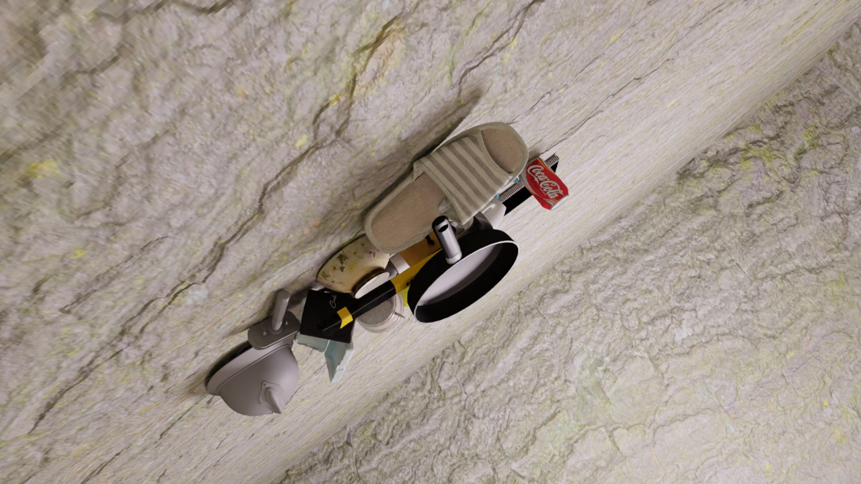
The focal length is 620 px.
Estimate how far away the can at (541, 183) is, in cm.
127.8
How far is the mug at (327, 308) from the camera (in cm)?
107.6
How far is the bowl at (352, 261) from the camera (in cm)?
105.7
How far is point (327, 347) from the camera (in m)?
1.15
